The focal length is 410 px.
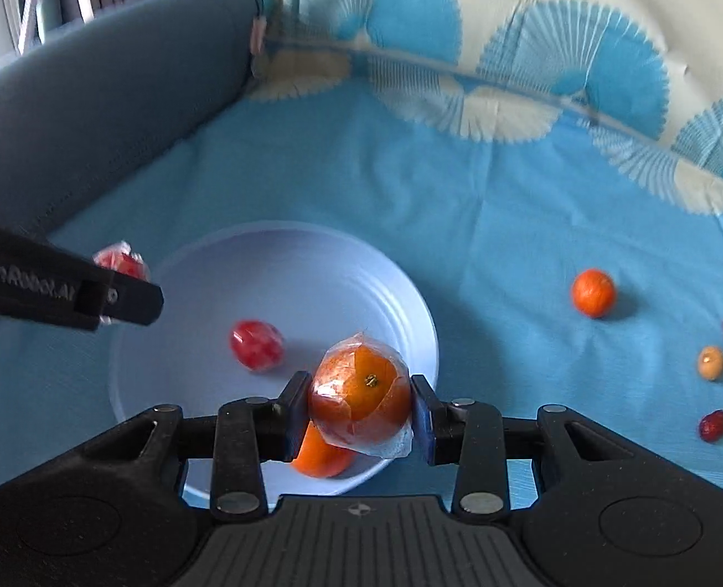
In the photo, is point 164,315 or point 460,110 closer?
point 164,315

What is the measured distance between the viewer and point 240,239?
0.290m

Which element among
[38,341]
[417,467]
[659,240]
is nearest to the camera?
[417,467]

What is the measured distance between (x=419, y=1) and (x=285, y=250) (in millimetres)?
399

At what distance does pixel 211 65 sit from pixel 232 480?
52.3 centimetres

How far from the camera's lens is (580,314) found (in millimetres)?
285

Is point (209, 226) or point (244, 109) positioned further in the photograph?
point (244, 109)

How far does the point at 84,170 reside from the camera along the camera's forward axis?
1.040 feet

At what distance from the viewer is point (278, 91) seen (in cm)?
51.4

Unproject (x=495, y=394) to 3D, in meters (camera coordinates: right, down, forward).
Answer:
(0.084, 0.063, 0.245)

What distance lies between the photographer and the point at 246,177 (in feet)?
1.235

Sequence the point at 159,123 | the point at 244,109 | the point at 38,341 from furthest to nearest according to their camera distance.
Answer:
the point at 244,109 > the point at 159,123 > the point at 38,341

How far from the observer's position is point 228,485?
0.062 metres

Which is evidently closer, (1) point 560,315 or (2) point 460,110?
(1) point 560,315

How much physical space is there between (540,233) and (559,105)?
9.77 inches

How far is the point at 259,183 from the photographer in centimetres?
37.1

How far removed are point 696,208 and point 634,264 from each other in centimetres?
18.8

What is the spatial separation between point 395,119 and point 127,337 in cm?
37.7

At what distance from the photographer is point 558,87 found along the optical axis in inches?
17.60

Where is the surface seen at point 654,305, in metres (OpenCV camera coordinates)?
(0.250, 0.011, 0.290)

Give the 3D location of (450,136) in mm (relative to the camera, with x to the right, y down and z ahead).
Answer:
(101, -178, 439)

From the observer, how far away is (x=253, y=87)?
523 mm

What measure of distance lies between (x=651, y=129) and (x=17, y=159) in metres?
0.718
